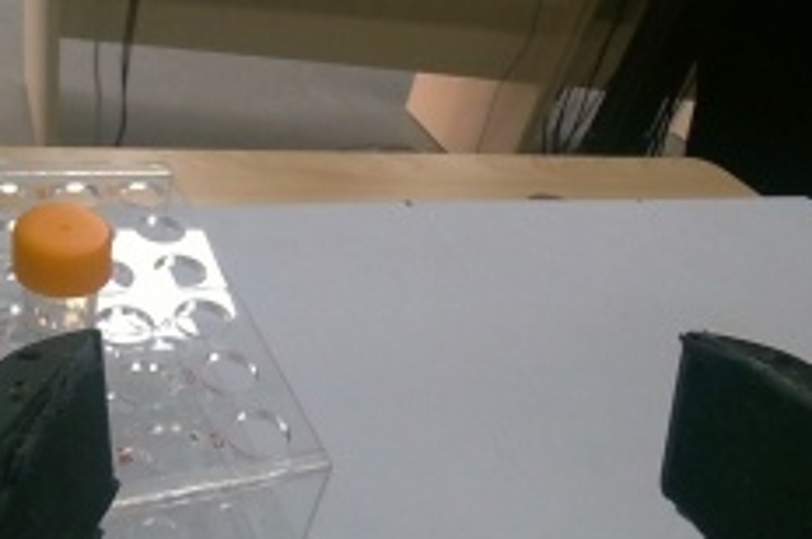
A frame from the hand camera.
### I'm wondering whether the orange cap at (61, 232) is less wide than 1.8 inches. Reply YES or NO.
YES.

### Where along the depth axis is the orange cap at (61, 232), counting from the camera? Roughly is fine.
6 inches.

